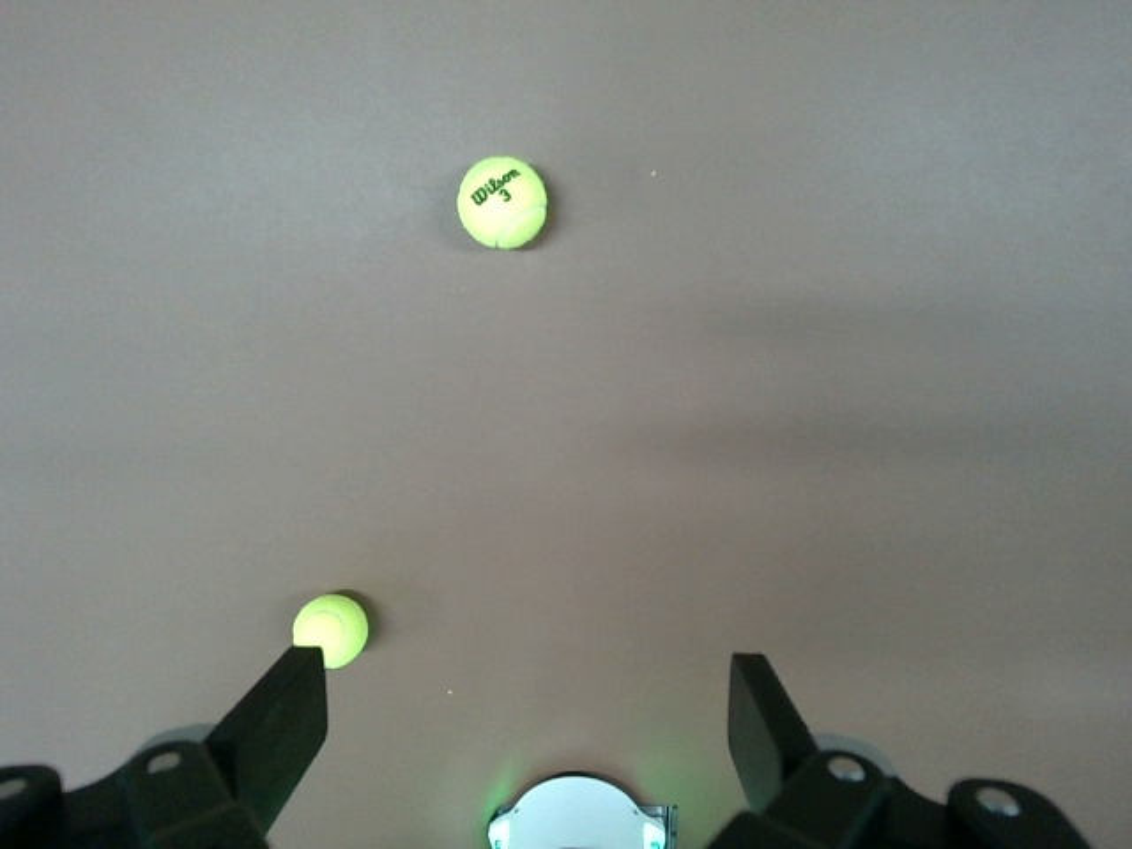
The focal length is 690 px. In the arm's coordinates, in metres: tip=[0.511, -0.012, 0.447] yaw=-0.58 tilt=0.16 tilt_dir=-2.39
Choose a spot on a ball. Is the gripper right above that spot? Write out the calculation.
Ball: at (501, 202)
Where the gripper would land: (578, 379)
Offset right in the picture: about -0.053 m
Offset up in the picture: about 0.145 m
Picture right, in the arm's axes = (cos(yaw), sin(yaw)) = (cos(-0.58), sin(-0.58)) = (0.836, -0.548)
Picture up, in the arm's axes = (-sin(yaw), cos(yaw)) = (0.548, 0.836)
Move = offset right * picture right + offset up * picture up = -0.053 * (0.836, -0.548) + 0.145 * (0.548, 0.836) = (0.035, 0.150) m
Goal = tip + move = (0.511, -0.012) + (0.035, 0.150) = (0.546, 0.138) m
Distance to move = sqrt(0.035^2 + 0.150^2) = 0.154 m
Lined up (within 0.02 m)? 0.154 >= 0.02, so no
